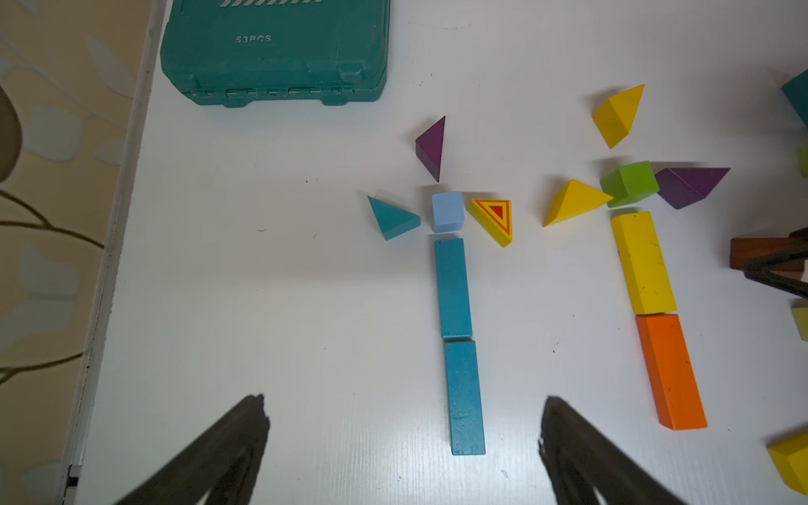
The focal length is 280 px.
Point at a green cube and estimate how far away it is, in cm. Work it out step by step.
Position in the image: (629, 183)
Edge pixels: (623, 166), (635, 202)
Size in pixels = sqrt((635 - 623)^2 + (202 - 166)^2) = 38 px
Physical size ≈ 3.4 cm
Distance from the camera = focal length * physical size / size in pixels = 280 * 3.4 / 38 = 25.1 cm
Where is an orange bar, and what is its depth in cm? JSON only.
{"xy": [677, 398], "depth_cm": 24.3}
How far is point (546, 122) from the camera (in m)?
0.314
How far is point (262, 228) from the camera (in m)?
0.315
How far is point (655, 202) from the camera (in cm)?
28.9
